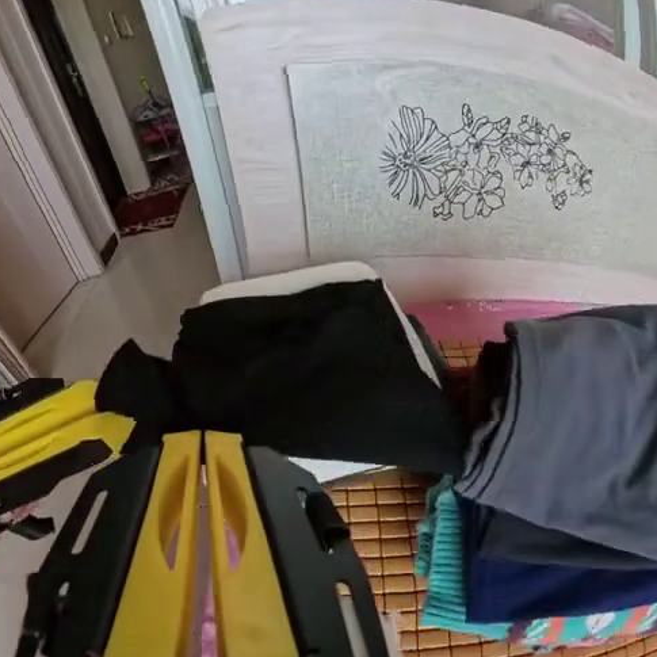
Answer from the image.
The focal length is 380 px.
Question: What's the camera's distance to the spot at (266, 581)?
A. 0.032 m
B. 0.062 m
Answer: B

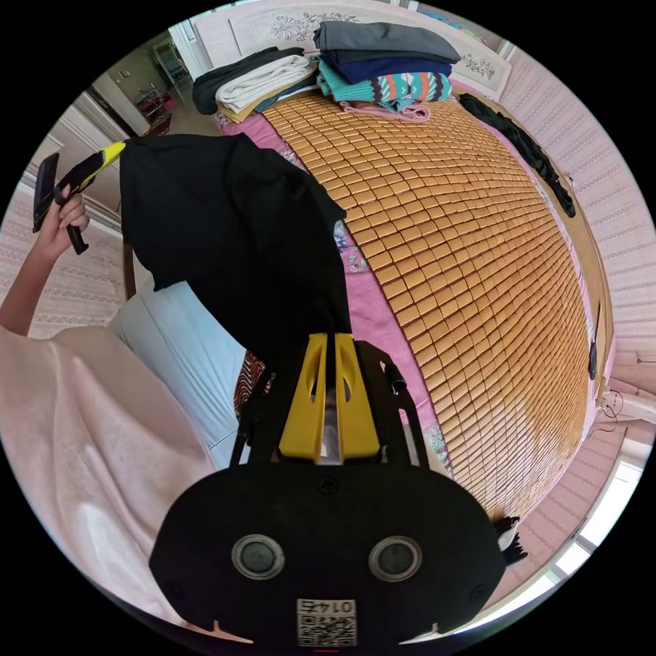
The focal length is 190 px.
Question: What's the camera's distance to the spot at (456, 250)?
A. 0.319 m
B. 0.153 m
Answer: A

